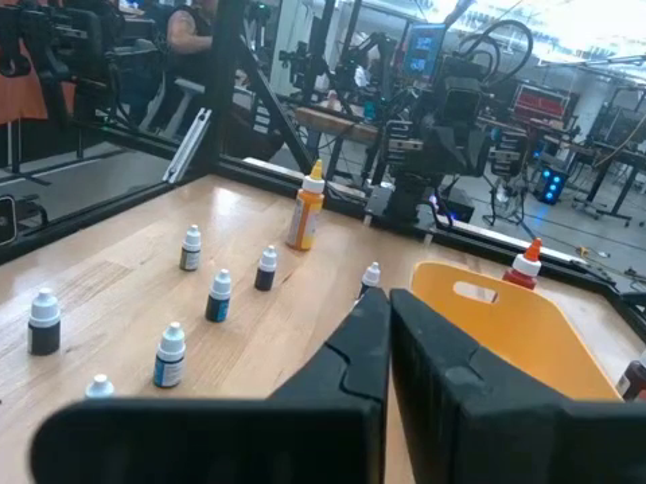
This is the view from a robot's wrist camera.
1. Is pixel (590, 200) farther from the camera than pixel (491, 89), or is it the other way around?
pixel (590, 200)
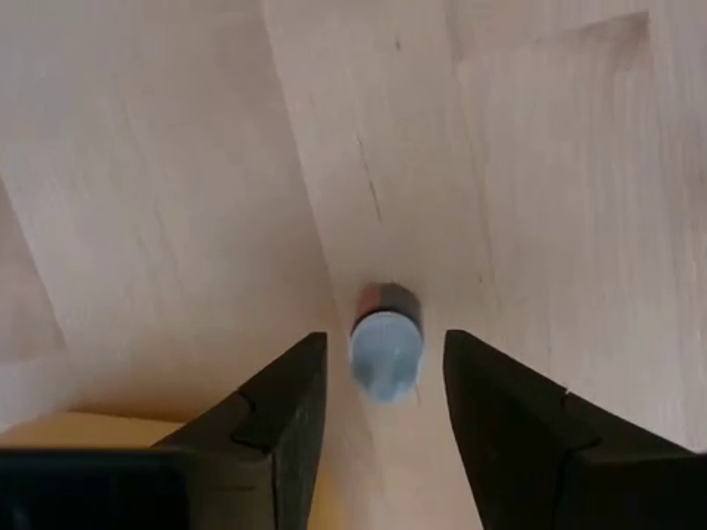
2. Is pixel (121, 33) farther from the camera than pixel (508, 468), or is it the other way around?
pixel (121, 33)
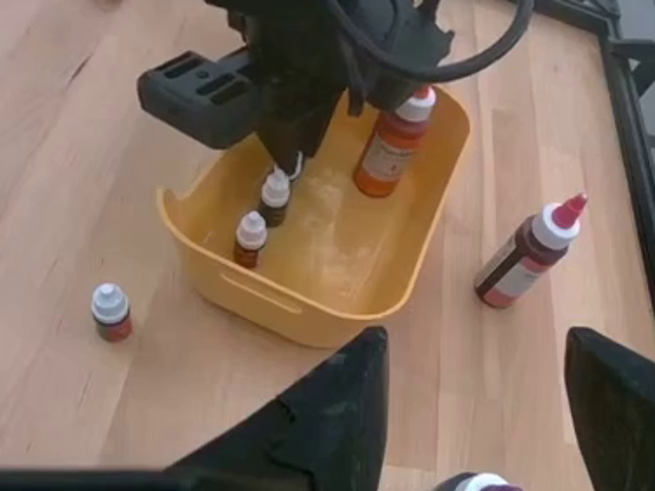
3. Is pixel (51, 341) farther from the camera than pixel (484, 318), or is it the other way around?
pixel (484, 318)
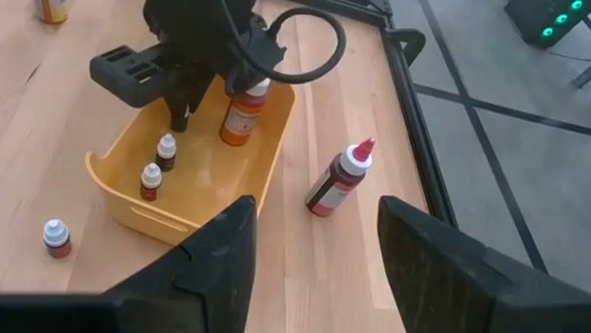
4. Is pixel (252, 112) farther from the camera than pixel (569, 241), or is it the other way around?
pixel (569, 241)
